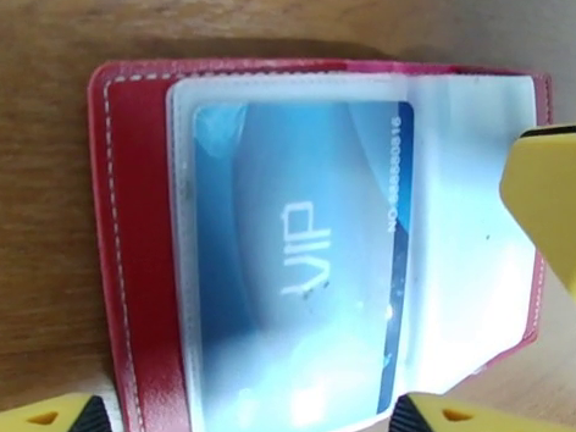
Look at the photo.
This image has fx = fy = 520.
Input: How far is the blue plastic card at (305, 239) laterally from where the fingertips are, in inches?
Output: right 0.3
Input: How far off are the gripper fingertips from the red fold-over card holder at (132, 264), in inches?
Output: 1.6
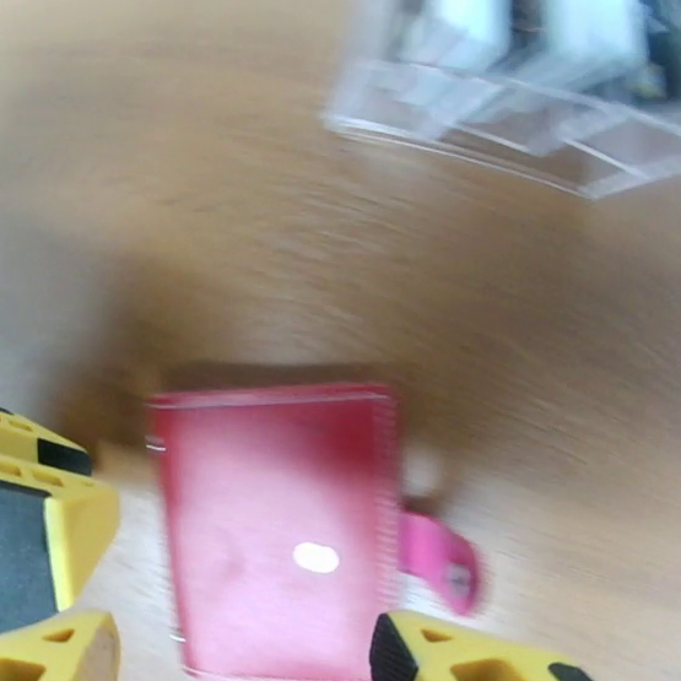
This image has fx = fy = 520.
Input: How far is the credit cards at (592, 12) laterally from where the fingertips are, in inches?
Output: right 2.9
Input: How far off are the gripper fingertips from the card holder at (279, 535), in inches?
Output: 2.9
